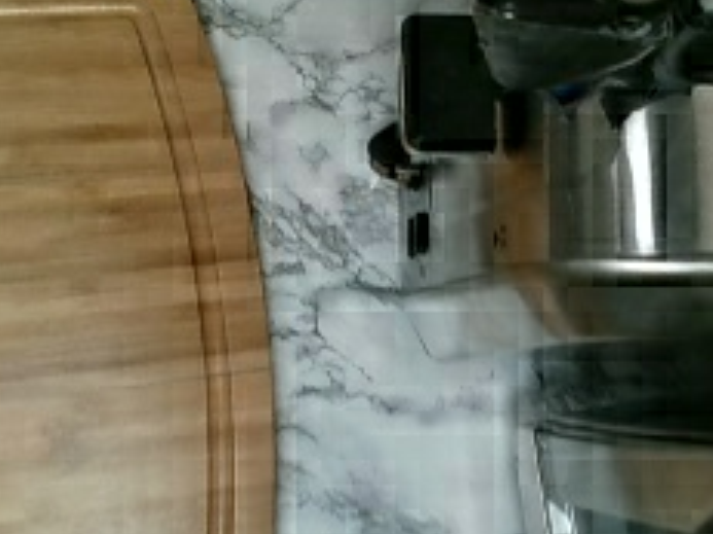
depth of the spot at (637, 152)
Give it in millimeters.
~248 millimeters
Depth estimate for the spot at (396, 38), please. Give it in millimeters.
~425 millimeters
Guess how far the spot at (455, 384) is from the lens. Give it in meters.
~0.416 meters
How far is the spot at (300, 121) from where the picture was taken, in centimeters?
~41.4 centimeters
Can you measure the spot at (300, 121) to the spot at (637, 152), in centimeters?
~19.6 centimeters
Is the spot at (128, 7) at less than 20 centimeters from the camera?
Nope
